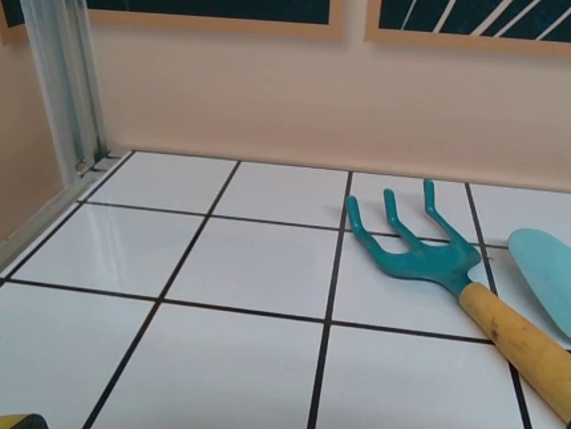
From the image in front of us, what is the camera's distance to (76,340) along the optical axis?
0.910 feet

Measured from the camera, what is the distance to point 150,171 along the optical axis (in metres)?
0.45

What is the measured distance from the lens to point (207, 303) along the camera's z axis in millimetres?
307

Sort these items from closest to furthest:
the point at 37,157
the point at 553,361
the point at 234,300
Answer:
1. the point at 553,361
2. the point at 234,300
3. the point at 37,157

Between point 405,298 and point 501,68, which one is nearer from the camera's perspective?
point 405,298

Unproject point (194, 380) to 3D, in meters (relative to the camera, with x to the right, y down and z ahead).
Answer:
(-0.045, 0.082, 0.256)

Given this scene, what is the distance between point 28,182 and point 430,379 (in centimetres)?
37.2

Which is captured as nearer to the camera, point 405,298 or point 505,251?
point 405,298

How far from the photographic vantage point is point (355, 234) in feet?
1.21

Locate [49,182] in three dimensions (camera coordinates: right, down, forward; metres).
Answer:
(-0.216, -0.029, 0.489)

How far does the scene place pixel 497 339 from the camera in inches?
10.63

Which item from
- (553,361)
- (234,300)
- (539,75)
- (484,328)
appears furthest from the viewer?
(539,75)

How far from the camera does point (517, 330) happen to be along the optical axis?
10.38 inches

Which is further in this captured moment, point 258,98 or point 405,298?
point 258,98

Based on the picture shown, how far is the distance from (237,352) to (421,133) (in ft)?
0.95

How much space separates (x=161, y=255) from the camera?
34.8 centimetres

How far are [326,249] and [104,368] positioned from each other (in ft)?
0.53

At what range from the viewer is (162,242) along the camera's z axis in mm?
361

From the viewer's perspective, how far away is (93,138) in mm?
518

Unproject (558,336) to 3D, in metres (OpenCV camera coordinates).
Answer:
(0.153, 0.068, 0.285)

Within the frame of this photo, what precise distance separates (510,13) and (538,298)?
244 millimetres

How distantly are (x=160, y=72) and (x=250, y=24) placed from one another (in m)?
0.10

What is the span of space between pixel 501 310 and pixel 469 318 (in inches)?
0.95
